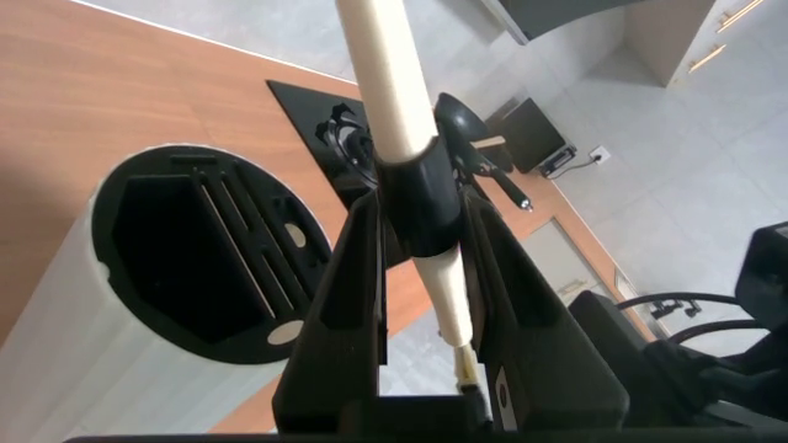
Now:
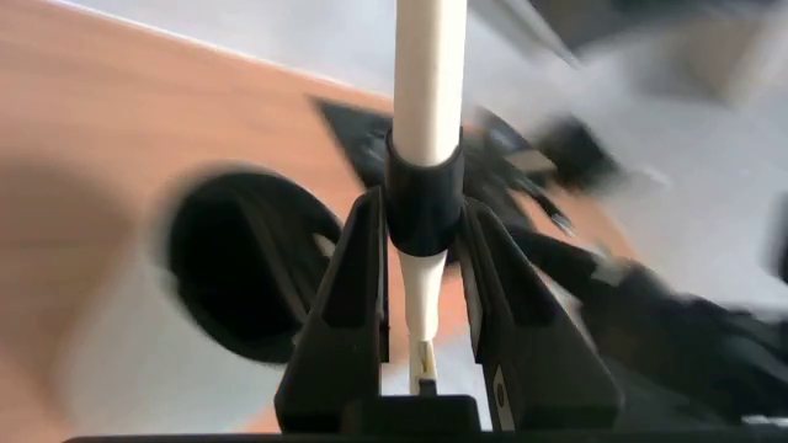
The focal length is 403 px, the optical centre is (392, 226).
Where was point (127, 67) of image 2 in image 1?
[45, 41]
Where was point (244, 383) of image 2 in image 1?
[205, 381]
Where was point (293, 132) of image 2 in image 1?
[244, 114]
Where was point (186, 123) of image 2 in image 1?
[122, 105]
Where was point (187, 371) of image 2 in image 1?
[137, 372]
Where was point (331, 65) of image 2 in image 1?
[281, 45]
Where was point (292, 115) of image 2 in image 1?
[241, 96]
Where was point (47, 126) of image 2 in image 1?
out of view
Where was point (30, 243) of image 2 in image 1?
out of view
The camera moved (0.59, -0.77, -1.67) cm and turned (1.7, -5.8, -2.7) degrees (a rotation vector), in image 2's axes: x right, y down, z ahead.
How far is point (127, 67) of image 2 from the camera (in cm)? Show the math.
Match in image 1: (45, 41)
Lens distortion: small
Without the rotation = (45, 41) rotated by (-1.7, 5.8, 2.7) degrees = (122, 55)
Disparity in y = 55 - 67 = -12 px
Pixels from centre = 55 - 226 = -171 px
Depth = (focal length * move down - pixels from centre * move ahead) / disparity = (403 * (-0.77) - (-171) * (-1.67)) / (-12) = (-310.31 - 285.57) / (-12) = -595.88 / (-12) = 49.7 cm
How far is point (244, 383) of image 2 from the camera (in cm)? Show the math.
Match in image 1: (205, 381)
Lens distortion: small
Without the rotation = (205, 381) rotated by (-1.7, 5.8, 2.7) degrees = (244, 380)
Disparity in y = 380 - 383 = -3 px, too small to triangulate
Estimated depth ≈ 20.3 cm
